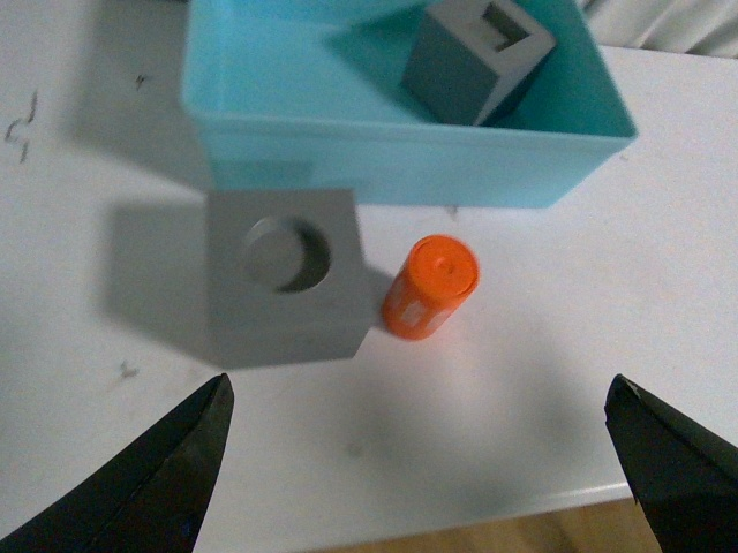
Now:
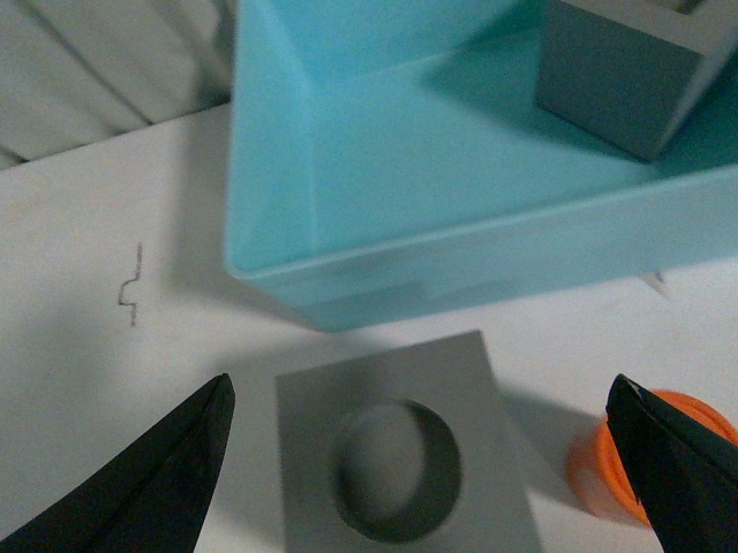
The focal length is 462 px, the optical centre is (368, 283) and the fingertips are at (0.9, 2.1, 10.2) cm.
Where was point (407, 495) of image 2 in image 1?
[291, 277]
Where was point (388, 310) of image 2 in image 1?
[284, 184]
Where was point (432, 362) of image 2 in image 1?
[321, 200]
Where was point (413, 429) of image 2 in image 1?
[298, 244]
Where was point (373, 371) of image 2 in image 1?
[281, 198]
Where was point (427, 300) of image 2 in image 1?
[310, 183]
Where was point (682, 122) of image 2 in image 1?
[484, 119]
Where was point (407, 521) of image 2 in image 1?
[291, 287]
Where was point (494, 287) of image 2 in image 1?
[354, 186]
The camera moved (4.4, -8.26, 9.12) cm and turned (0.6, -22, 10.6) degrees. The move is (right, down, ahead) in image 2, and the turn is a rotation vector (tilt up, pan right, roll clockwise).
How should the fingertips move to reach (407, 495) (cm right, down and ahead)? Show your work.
In image 1: (291, 277)
Lens distortion: small
Corrected for the turn = (291, 277) rotated by (-0.6, 22, -10.6) degrees = (470, 280)
Shift in y = 280 - 495 = -215 px
Pixels from centre = 280 - 283 = -3 px
Depth = (focal length * move down - pixels from centre * move ahead) / shift = (462 * (-8.26) - (-3) * 9.12) / (-215) = (-3816.12 - (-27.36)) / (-215) = -3788.76 / (-215) = 17.6 cm
Right of the camera = (x - centre x) * depth / focal length = (407 - 368) * 17.6 / 462 = 1.5 cm
Down from the camera = (y - centre y) * depth / focal length = (495 - 283) * 17.6 / 462 = 8.1 cm
Offset = (right, down, depth) - fingertips = (1.5, 8.1, 17.6) - (0.9, 2.1, 10.2) = (0.6, 6.0, 7.4) cm
Is that point where the fingertips would close? no
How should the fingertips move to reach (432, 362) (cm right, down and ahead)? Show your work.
In image 1: (321, 200)
Lens distortion: small
Corrected for the turn = (321, 200) rotated by (-0.6, 22, -10.6) degrees = (486, 196)
Shift in y = 196 - 362 = -166 px
Pixels from centre = 196 - 283 = -87 px
Depth = (focal length * move down - pixels from centre * move ahead) / shift = (462 * (-8.26) - (-87) * 9.12) / (-166) = (-3816.12 - (-793.44)) / (-166) = -3022.68 / (-166) = 18.2 cm
Right of the camera = (x - centre x) * depth / focal length = (432 - 368) * 18.2 / 462 = 2.5 cm
Down from the camera = (y - centre y) * depth / focal length = (362 - 283) * 18.2 / 462 = 3.1 cm
Offset = (right, down, depth) - fingertips = (2.5, 3.1, 18.2) - (0.9, 2.1, 10.2) = (1.6, 1.0, 8.0) cm
Is that point where the fingertips would close? no
